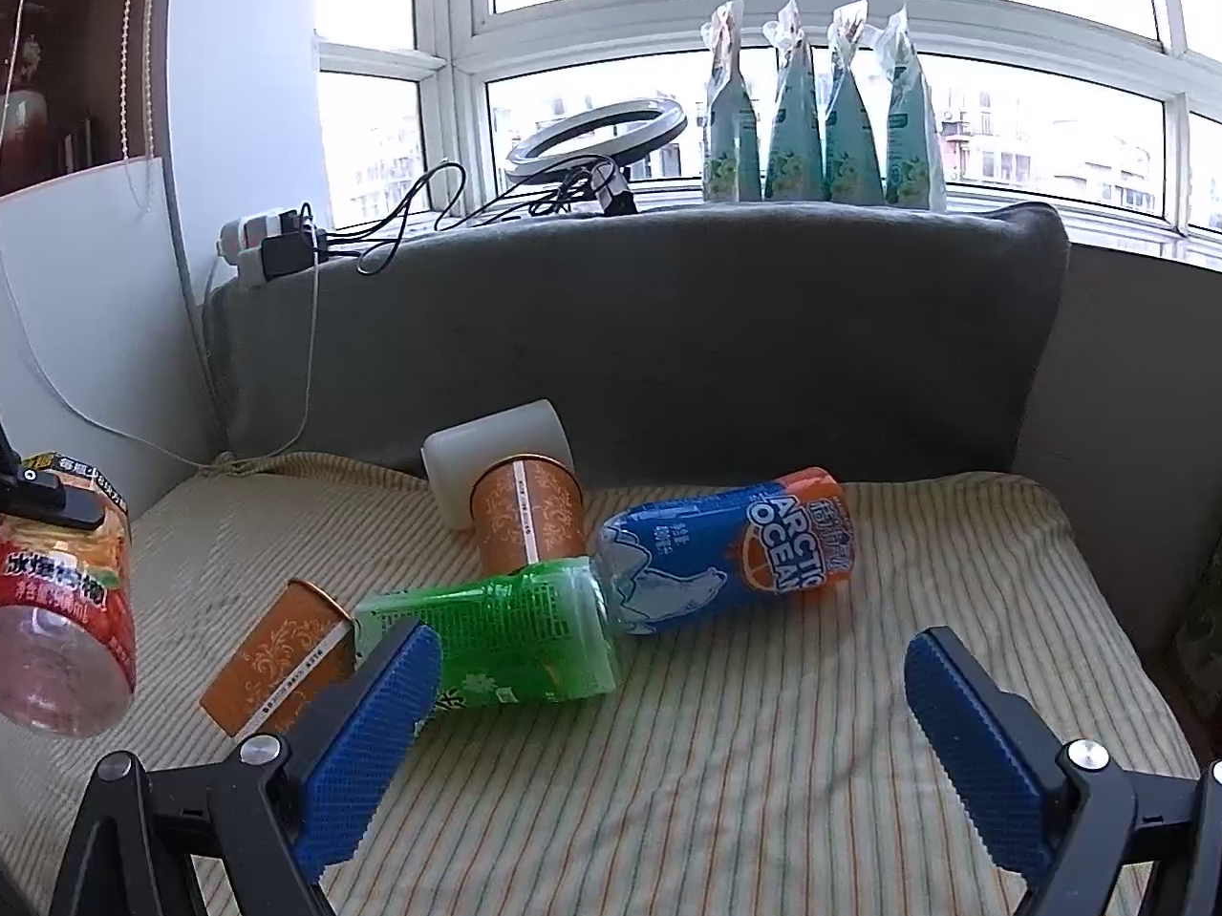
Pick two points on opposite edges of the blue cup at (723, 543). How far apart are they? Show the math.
Physical size ≈ 5.8 cm
Opposite edges: (710, 494), (740, 606)
Size in pixels = √((740 - 710)² + (606 - 494)²) = 116 px
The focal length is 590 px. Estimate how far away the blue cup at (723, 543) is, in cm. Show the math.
Distance = focal length · physical size / size in pixels = 590 · 5.8 / 116 = 29.5 cm
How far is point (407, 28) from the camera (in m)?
0.91
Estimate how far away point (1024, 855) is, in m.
0.06
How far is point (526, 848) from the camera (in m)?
0.19
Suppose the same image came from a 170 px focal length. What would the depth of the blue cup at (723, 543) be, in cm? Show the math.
Distance = focal length · physical size / size in pixels = 170 · 5.8 / 116 = 8.5 cm
